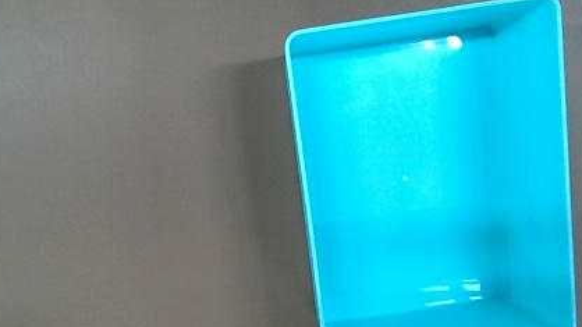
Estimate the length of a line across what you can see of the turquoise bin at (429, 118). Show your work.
Physical size ~ 25.2 cm
Edge pixels: (304, 200), (568, 167)
Size in the image = sqrt((568 - 304)**2 + (200 - 167)**2) = 266 px
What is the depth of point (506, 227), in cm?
59.4
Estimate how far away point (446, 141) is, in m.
0.58
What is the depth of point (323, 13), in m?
0.56
